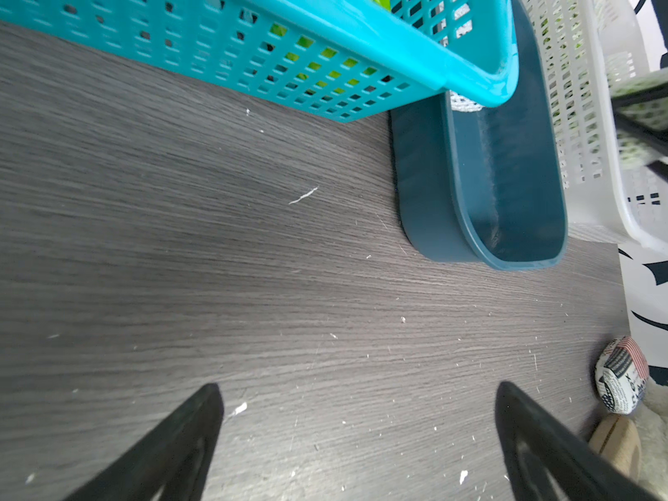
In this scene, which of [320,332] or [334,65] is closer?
[334,65]

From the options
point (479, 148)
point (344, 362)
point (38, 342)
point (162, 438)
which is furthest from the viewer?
point (479, 148)

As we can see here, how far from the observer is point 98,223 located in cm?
12.9

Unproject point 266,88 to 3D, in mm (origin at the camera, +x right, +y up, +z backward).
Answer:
(-37, 83, -153)

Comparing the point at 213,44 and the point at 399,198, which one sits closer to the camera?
the point at 213,44

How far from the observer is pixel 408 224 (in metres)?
0.21

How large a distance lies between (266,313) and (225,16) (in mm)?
126

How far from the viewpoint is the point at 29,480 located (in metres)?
0.11

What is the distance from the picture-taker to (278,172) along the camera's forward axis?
175mm

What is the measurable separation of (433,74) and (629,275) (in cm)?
75.0

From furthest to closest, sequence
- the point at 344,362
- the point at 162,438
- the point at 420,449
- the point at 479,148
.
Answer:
the point at 479,148 → the point at 420,449 → the point at 344,362 → the point at 162,438

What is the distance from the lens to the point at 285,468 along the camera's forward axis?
15.6 centimetres

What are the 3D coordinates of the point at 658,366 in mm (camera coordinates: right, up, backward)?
(626, -210, -502)

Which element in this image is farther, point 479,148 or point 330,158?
point 479,148

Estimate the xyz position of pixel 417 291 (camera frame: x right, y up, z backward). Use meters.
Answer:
(0.068, -0.030, -0.223)

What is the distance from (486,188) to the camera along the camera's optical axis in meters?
0.28

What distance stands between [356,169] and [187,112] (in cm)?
11.0

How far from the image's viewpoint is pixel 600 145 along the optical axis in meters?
0.22

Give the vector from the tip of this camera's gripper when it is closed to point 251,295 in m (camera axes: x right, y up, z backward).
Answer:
(-0.052, 0.025, -0.061)

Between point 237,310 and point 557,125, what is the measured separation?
13.06 inches

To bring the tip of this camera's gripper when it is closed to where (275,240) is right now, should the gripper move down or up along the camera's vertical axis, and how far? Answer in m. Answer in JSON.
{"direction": "up", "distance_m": 0.053}

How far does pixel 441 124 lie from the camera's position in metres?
0.17

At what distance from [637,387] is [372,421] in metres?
0.43

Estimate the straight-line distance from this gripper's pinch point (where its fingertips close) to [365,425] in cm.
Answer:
10.6

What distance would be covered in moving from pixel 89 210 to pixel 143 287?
1.47 inches

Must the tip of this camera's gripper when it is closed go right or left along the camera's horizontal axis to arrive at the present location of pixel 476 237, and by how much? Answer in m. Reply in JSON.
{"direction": "right", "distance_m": 0.079}

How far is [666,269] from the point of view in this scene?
1.669ft
